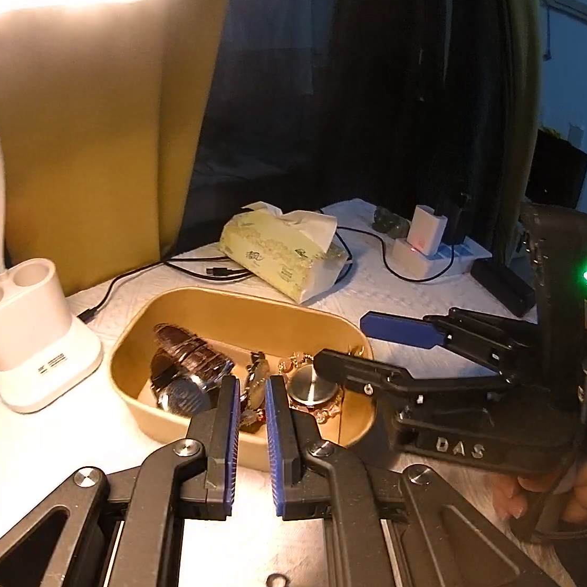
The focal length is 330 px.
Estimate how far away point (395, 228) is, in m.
0.474
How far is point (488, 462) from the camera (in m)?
0.089
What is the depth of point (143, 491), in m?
0.061
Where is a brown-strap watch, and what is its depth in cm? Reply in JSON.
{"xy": [191, 355], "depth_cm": 16.5}
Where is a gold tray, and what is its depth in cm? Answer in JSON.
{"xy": [201, 301], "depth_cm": 25.3}
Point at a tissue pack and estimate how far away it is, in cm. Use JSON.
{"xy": [280, 251], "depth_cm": 31.5}
